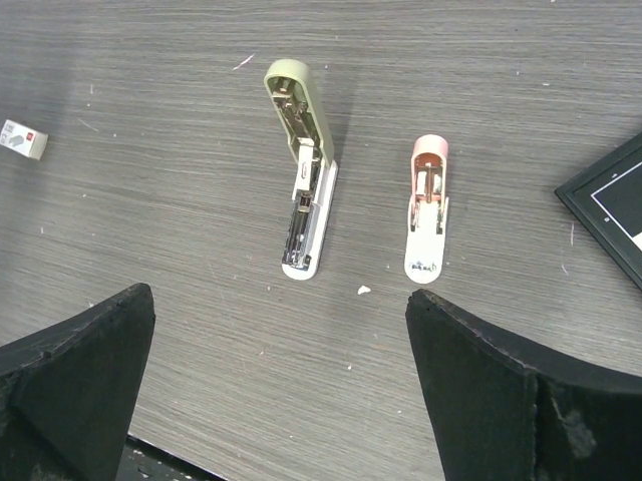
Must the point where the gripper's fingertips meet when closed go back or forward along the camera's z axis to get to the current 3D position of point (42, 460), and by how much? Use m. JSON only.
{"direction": "back", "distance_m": 0.071}

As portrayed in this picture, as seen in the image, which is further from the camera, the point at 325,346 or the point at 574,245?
the point at 325,346

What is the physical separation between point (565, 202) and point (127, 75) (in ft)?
1.387

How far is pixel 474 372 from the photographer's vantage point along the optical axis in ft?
0.325

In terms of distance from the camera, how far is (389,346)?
1.125 ft

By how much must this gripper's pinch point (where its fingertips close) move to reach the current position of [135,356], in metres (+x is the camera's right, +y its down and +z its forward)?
(-0.042, 0.015, -0.021)

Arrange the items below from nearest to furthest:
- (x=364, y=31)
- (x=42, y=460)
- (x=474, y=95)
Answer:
(x=42, y=460)
(x=474, y=95)
(x=364, y=31)

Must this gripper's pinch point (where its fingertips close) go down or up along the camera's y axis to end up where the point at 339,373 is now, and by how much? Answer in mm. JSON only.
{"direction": "down", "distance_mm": 88}

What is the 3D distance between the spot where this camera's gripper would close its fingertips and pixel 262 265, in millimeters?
235

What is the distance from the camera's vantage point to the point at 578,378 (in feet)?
0.239

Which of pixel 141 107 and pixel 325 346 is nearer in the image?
pixel 325 346

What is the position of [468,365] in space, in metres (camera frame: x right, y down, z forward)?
(0.034, 0.029, 0.102)

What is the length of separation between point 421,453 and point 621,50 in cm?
32.3

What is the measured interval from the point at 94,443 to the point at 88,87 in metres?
0.468

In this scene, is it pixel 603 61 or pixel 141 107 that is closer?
pixel 603 61

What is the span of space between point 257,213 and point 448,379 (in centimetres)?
29.3

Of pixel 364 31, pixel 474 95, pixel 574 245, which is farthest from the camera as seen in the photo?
pixel 364 31

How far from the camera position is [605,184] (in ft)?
0.969

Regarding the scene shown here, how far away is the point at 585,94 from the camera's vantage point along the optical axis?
0.323 m

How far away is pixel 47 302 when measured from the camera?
0.447m

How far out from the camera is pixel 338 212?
366 mm

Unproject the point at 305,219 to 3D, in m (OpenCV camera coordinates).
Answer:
(-0.013, -0.016, 0.347)

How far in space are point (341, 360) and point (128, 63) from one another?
1.227 feet

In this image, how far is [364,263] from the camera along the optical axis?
13.98 inches

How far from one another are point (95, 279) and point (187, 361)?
0.137 meters

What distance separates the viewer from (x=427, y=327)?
0.427ft

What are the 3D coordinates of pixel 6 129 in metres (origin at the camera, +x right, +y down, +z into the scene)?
(-0.360, -0.127, 0.468)
